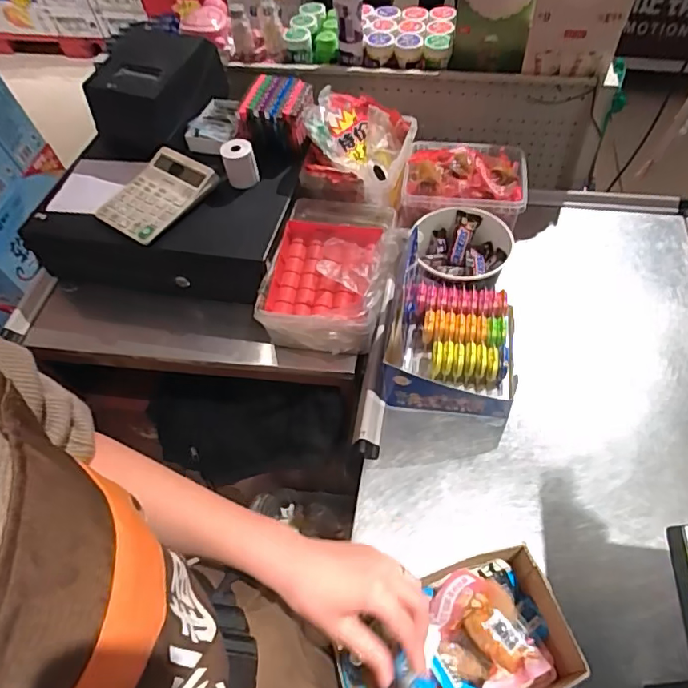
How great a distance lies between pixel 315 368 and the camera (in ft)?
2.608

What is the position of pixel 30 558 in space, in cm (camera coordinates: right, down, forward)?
(-12.5, 8.6, 21.7)

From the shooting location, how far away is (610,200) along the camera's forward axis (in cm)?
96.5

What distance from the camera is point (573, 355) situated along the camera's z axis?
2.565 feet

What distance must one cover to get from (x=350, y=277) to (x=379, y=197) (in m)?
0.175

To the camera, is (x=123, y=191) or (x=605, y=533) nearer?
(x=605, y=533)

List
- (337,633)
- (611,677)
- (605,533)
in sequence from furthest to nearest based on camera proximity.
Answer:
(605,533) > (611,677) > (337,633)

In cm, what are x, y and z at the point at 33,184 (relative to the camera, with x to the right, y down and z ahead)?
(-71.5, -36.8, 127.0)

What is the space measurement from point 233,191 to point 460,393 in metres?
0.506

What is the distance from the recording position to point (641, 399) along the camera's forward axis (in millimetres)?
721

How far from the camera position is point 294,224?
831 millimetres

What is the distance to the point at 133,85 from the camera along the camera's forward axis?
893 millimetres

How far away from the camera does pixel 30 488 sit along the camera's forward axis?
233 mm

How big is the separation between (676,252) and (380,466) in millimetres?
651

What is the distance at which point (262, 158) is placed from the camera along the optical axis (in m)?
0.900

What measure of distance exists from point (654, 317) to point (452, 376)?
374 mm

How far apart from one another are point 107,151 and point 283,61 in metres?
0.409

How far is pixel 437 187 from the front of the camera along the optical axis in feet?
2.703

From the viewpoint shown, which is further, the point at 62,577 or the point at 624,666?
the point at 624,666

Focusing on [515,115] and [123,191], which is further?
[515,115]

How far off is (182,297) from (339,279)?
0.979 ft

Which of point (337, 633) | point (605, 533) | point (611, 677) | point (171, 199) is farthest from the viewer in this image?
point (171, 199)

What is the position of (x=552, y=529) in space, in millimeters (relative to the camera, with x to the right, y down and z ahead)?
(259, 231, 627)
